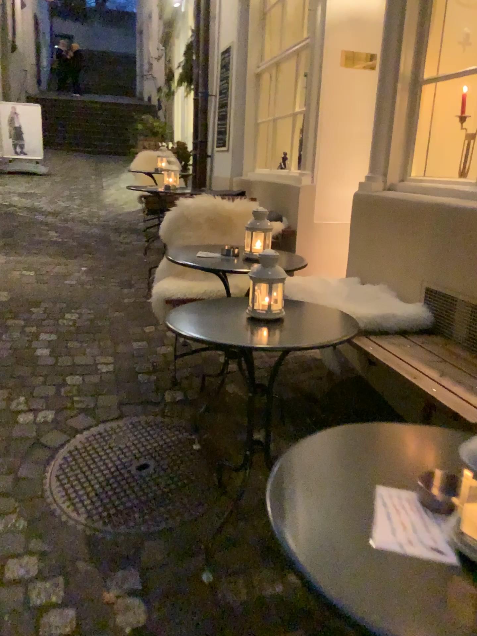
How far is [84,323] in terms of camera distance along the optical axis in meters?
3.27

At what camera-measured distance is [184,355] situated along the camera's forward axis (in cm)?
284

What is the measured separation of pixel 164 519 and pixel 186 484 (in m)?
0.20

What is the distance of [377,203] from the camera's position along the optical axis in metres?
2.54

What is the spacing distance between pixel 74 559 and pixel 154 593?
0.93 feet

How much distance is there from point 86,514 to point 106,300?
205 centimetres

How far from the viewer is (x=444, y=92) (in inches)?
105

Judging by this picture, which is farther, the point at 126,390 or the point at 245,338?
the point at 126,390

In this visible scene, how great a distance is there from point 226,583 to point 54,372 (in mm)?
1499

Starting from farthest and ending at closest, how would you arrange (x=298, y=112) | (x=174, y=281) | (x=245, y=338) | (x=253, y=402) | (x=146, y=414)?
1. (x=298, y=112)
2. (x=174, y=281)
3. (x=146, y=414)
4. (x=253, y=402)
5. (x=245, y=338)

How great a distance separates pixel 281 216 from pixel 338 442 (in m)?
3.07

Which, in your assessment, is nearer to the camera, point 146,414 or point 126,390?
point 146,414

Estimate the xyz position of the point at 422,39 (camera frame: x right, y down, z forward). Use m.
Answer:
(0.87, -1.28, 2.49)

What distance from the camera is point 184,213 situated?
278 centimetres

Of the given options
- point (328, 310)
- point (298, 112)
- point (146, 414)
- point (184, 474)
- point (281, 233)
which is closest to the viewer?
point (328, 310)

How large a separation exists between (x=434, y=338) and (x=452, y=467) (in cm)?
129

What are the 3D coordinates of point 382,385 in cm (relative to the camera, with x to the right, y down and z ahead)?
(68, 35, 247)

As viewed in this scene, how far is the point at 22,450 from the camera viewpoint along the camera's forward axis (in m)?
2.10

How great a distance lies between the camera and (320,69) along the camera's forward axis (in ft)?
11.1

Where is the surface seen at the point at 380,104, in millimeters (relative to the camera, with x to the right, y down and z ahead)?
(699, -1014, 2594)

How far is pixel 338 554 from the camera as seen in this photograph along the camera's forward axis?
27.2 inches

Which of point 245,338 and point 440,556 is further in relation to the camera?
point 245,338

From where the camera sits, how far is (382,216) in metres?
2.51
